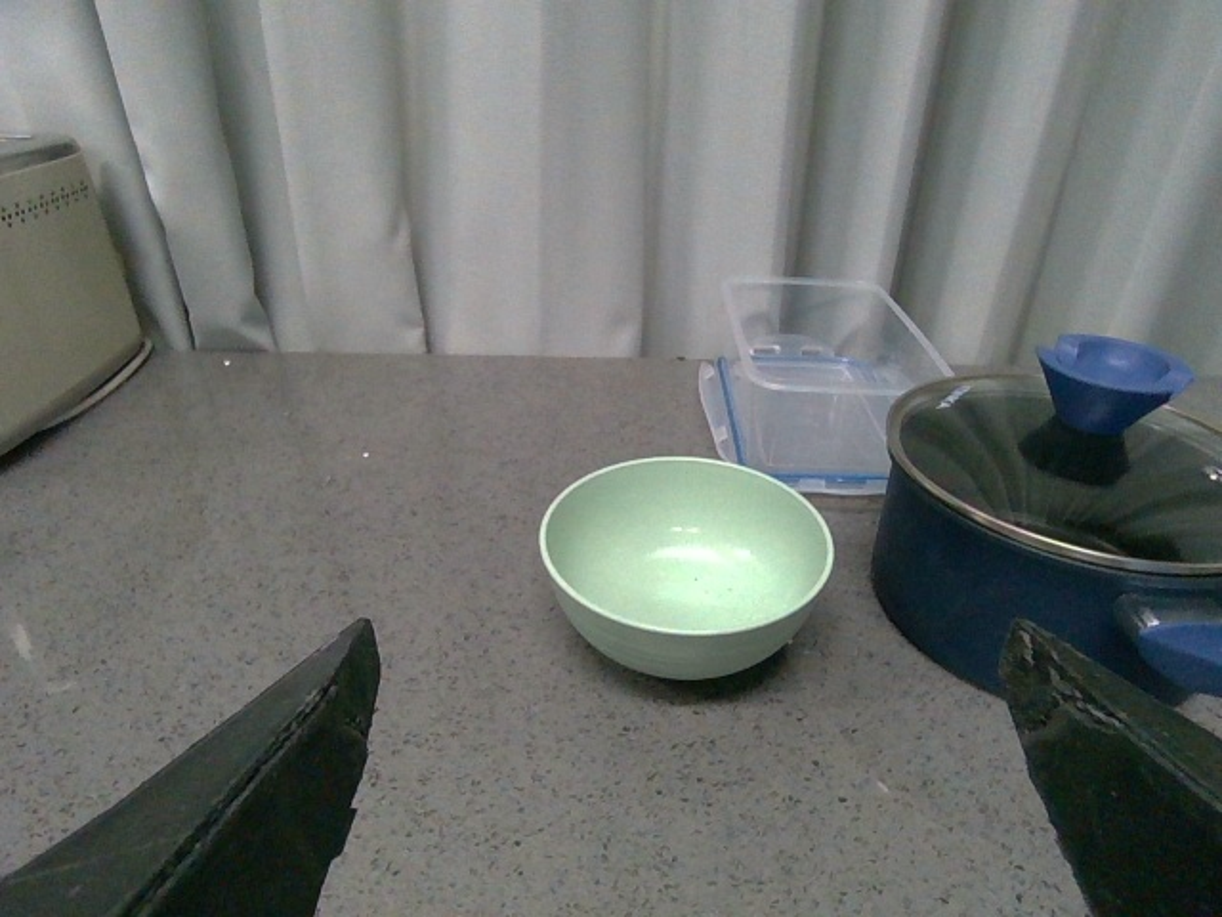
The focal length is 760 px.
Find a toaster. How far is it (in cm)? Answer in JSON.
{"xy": [73, 342], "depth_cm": 58.4}
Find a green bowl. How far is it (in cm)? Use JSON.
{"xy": [690, 564], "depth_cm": 41.7}
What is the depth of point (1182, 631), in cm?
28.1
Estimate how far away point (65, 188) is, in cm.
56.9
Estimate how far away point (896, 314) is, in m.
0.620
